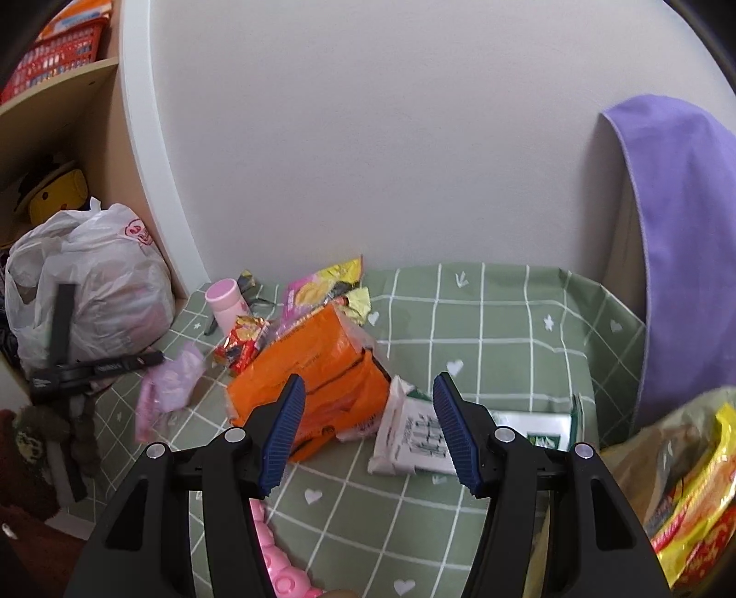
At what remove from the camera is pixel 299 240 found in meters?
0.366

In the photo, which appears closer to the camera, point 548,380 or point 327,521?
point 327,521

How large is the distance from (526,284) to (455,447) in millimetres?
229

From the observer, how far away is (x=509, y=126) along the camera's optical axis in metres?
0.198

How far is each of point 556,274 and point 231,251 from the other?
456mm

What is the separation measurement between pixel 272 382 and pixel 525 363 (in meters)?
0.234

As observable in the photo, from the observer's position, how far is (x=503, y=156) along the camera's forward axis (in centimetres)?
21.9

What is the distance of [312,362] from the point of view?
25.1 cm

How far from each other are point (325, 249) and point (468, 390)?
241 millimetres

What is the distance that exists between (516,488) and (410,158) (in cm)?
28.0

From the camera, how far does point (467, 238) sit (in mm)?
284

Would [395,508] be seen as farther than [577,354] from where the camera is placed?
No

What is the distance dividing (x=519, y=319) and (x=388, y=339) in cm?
13.2

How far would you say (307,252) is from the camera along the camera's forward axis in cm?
37.4

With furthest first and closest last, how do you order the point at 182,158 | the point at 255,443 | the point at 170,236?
the point at 170,236, the point at 182,158, the point at 255,443

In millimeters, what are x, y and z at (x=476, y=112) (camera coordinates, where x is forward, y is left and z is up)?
(202, -101, 180)

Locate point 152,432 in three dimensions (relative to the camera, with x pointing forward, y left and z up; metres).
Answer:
(0.246, 0.254, -0.146)

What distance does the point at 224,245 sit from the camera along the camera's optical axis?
42.5 centimetres

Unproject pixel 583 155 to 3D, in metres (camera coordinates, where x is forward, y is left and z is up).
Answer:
(0.181, -0.206, 0.145)

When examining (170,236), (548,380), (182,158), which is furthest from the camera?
(170,236)

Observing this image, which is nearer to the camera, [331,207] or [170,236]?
[331,207]

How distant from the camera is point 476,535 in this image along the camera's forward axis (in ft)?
0.505

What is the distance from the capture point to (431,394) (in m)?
0.245
